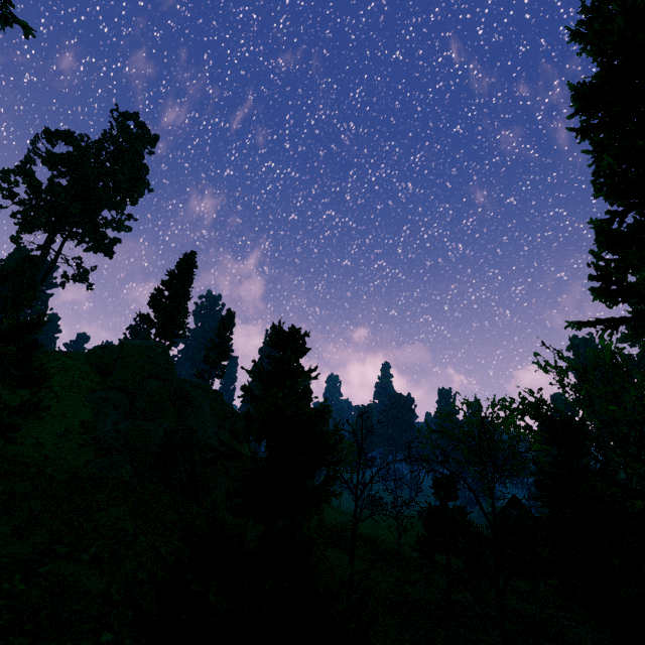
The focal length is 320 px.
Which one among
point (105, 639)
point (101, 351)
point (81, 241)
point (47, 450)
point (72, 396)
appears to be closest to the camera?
point (105, 639)

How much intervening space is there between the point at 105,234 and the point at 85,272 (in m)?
5.92

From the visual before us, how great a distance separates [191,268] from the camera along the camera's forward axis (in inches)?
1625

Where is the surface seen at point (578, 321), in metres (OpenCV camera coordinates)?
(7.59, -0.01, 9.55)

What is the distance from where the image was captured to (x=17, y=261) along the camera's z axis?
94.4 ft

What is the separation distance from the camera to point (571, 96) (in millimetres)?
12391

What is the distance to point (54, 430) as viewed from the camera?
2058 cm

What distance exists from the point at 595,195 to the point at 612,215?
1300mm

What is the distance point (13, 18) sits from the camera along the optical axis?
19.3m

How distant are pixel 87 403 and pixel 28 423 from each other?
11.2 ft

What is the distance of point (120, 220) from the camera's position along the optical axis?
152ft

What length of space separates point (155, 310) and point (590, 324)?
1573 inches

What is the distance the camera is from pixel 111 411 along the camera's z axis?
76.2 feet

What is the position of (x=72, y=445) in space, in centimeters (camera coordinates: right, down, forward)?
(-1588, 783, 2045)

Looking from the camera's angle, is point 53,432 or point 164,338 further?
point 164,338

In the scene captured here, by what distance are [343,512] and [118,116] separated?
2788 inches

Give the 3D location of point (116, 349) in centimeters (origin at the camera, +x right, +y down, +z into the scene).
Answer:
(-1751, 227, 2741)

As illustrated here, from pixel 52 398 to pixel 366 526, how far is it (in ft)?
115

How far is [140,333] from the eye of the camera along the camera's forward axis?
239 ft

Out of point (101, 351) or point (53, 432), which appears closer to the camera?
point (53, 432)

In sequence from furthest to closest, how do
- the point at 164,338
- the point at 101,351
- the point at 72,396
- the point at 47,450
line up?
the point at 164,338
the point at 101,351
the point at 72,396
the point at 47,450

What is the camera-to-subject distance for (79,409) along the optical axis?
22578 mm
